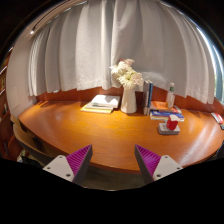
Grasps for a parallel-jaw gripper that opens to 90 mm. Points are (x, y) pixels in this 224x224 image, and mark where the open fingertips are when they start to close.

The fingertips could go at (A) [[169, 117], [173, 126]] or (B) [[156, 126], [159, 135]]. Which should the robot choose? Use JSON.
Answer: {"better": "A", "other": "slips"}

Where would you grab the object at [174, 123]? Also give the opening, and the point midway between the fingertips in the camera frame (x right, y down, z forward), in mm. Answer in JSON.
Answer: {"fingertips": [[167, 118], [178, 122]], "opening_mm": 76, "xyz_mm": [344, 49, 406]}

